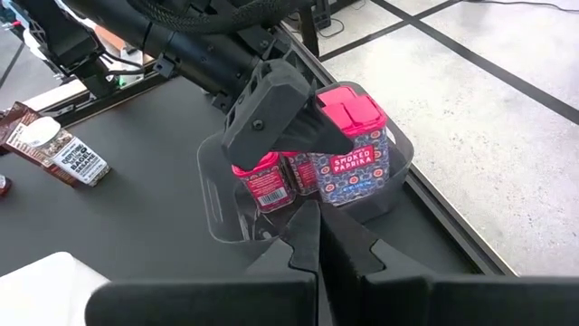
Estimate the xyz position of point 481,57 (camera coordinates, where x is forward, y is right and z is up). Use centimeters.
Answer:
(163.1, 107.2, 60.0)

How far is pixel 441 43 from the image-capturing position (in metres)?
1.79

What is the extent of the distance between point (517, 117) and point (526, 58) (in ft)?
1.54

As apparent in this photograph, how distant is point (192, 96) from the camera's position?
0.54m

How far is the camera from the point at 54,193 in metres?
0.46

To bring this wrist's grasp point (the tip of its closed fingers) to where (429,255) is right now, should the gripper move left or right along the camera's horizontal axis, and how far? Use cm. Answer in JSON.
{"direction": "right", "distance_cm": 12.1}

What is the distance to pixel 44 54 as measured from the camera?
0.48m

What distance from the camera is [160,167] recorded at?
442 millimetres

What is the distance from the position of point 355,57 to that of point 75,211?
1.80 m

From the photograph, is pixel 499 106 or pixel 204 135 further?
pixel 499 106

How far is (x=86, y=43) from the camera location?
1.639ft

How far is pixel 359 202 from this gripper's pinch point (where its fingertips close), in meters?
0.17

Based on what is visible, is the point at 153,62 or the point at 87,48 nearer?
the point at 87,48

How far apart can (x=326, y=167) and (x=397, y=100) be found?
1453 millimetres

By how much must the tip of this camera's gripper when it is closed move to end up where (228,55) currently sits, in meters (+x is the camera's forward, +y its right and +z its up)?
(0.077, -0.051, 0.088)

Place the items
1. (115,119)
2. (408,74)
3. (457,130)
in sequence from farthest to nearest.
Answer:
(408,74) → (457,130) → (115,119)

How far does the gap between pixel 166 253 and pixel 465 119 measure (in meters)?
1.46

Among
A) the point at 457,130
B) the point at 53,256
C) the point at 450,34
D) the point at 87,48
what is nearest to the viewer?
the point at 53,256

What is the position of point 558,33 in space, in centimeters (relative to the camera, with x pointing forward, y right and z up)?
(161.0, 148.2, 72.2)

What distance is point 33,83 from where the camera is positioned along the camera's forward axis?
2789 millimetres

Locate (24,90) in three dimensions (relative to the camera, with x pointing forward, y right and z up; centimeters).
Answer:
(272.8, -250.7, 69.8)

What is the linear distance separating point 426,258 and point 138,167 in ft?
1.37

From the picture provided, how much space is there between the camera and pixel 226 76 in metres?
0.19

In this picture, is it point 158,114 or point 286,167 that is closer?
point 286,167

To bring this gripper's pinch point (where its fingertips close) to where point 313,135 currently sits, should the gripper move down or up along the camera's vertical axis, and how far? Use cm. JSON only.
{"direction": "up", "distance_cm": 3.9}

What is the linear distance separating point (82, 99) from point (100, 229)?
351 mm

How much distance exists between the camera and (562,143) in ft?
3.94
